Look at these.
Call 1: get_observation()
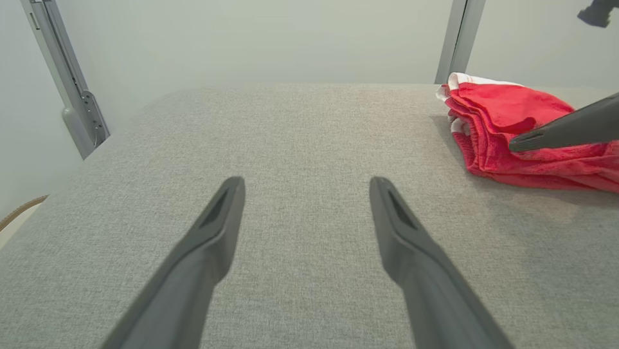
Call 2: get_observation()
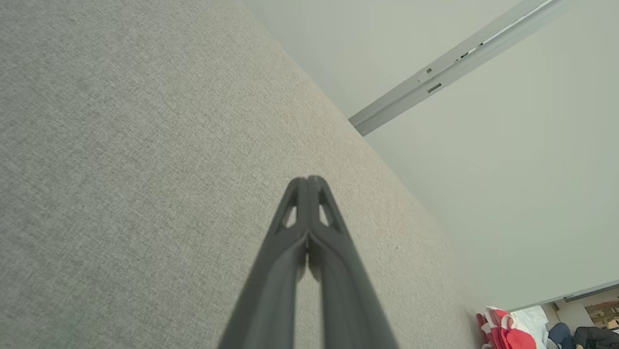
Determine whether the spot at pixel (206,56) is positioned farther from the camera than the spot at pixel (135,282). yes
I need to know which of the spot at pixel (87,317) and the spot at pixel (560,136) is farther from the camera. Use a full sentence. Depth comparison of the spot at pixel (87,317) and the spot at pixel (560,136): the farther is the spot at pixel (560,136).
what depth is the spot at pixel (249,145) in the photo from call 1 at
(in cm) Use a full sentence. The camera sees the spot at pixel (249,145) in the photo from call 1 at a depth of 36.2 centimeters.
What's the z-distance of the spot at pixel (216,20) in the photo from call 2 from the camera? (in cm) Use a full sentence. The camera sees the spot at pixel (216,20) in the photo from call 2 at a depth of 33.7 centimeters.
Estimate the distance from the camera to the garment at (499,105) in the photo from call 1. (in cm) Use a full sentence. The distance between the camera and the garment at (499,105) in the photo from call 1 comes out to 31.8 centimeters.
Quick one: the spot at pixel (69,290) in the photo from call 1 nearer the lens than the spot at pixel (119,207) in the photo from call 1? yes
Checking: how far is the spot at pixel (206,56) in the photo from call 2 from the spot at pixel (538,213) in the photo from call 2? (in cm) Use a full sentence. A string stretched from the spot at pixel (206,56) in the photo from call 2 to the spot at pixel (538,213) in the photo from call 2 would measure 109.6 centimeters.
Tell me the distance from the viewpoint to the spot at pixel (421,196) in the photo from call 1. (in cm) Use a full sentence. The depth of the spot at pixel (421,196) in the photo from call 1 is 29.4 centimeters.
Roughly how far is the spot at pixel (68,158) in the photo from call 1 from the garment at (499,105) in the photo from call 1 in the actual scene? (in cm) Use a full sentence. Measured point to point, the spot at pixel (68,158) in the photo from call 1 and the garment at (499,105) in the photo from call 1 are 89.8 centimeters apart.
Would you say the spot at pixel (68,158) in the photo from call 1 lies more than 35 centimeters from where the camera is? yes
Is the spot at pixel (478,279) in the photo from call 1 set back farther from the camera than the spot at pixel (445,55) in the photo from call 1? no
